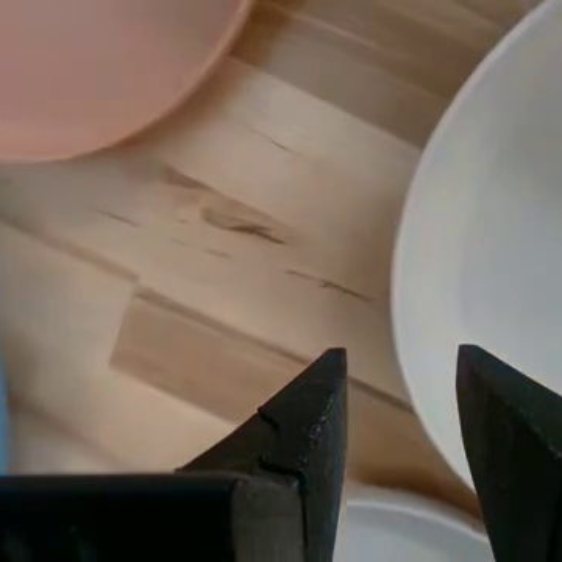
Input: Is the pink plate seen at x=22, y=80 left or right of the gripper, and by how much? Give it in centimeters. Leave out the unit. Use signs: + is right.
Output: -13.0
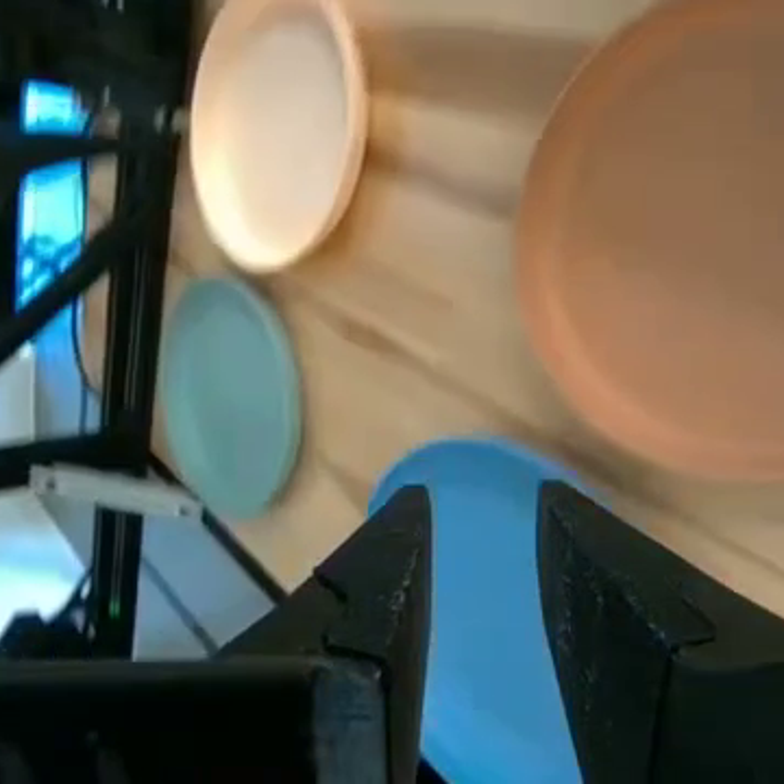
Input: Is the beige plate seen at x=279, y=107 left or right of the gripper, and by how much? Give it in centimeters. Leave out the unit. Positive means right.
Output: -10.5
